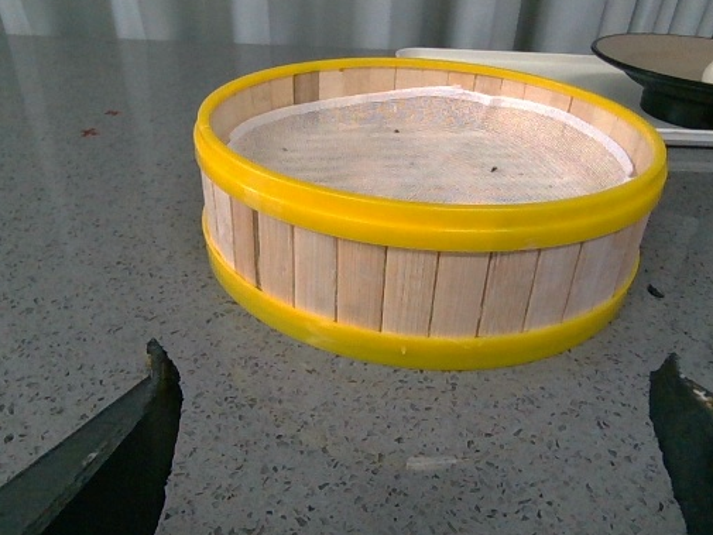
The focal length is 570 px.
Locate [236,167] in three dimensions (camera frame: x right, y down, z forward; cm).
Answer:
(-4.4, -3.7, 20.8)

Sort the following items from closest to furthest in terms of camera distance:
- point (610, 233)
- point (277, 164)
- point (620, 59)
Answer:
point (610, 233) → point (277, 164) → point (620, 59)

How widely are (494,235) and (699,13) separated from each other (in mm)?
696

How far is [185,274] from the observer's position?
0.260 metres

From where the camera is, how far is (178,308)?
0.238 meters

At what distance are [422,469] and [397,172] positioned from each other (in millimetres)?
174

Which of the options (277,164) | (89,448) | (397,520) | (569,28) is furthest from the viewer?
(569,28)

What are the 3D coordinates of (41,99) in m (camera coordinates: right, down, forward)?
(-0.268, -0.143, 0.477)

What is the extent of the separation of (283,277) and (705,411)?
153mm

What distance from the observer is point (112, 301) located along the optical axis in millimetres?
241

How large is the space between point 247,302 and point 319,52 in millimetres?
536

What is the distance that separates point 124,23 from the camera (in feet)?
2.292

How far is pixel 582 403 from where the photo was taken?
20.2 cm

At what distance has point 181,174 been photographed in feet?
1.165

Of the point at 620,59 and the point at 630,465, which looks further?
the point at 620,59

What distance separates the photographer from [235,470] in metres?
0.171

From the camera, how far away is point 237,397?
198mm

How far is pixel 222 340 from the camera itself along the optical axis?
223 mm

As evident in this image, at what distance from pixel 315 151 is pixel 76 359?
175 millimetres

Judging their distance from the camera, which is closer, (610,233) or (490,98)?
(610,233)

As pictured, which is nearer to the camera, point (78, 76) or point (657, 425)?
point (657, 425)

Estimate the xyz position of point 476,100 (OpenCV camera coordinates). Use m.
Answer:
(0.077, -0.107, 0.361)
